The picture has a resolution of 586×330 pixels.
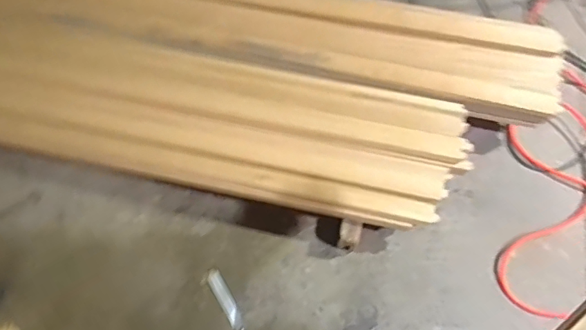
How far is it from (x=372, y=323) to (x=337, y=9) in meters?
0.973

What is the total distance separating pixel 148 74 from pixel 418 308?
1.049m

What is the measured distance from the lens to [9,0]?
1431 mm

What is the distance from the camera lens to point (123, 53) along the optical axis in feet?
4.587

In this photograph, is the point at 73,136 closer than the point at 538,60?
Yes

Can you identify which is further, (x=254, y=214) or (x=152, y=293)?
(x=254, y=214)

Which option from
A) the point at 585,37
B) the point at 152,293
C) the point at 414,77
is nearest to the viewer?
the point at 152,293

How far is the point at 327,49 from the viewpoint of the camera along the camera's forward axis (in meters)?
1.487

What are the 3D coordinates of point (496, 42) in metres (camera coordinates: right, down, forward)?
(0.606, -0.367, 1.455)

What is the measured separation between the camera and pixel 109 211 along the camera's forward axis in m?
1.360

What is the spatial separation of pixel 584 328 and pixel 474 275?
833 millimetres

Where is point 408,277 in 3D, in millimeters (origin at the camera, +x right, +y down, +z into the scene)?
(333, 328, 1390)

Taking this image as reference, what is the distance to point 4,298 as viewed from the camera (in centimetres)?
121.1

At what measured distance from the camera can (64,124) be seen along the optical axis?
1.342m

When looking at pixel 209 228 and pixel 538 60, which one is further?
pixel 538 60

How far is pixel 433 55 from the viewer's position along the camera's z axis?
59.38 inches

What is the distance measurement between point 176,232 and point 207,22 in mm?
658

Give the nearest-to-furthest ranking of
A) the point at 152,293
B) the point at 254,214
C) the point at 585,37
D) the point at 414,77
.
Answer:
the point at 152,293, the point at 254,214, the point at 414,77, the point at 585,37

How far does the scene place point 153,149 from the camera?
1.318 meters

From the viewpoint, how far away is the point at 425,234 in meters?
1.374

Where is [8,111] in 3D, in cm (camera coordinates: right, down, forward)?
(-87.1, -16.3, 136.3)

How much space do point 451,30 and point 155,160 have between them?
98.1cm

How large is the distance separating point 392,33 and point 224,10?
0.538 metres
